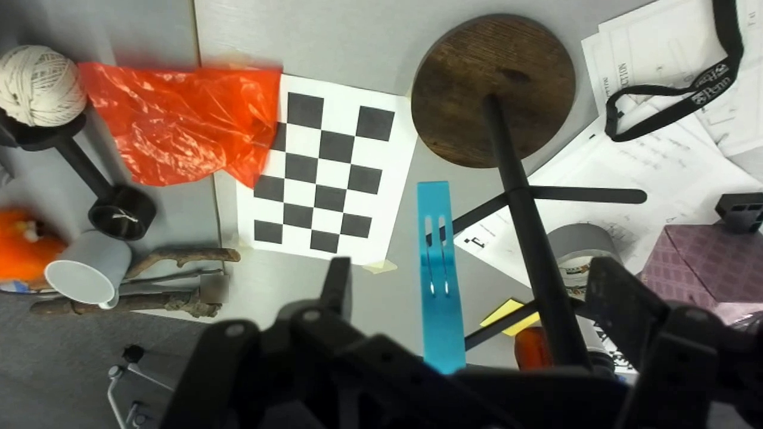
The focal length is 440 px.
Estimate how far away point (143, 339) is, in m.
2.247
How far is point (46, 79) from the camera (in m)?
0.432
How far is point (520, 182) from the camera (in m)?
0.335
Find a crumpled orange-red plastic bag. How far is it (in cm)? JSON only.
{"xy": [185, 126], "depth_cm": 49.3}
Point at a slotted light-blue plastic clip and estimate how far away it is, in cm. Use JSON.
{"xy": [443, 321], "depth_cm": 24.5}
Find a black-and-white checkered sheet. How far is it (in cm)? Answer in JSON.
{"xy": [330, 173], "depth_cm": 55.1}
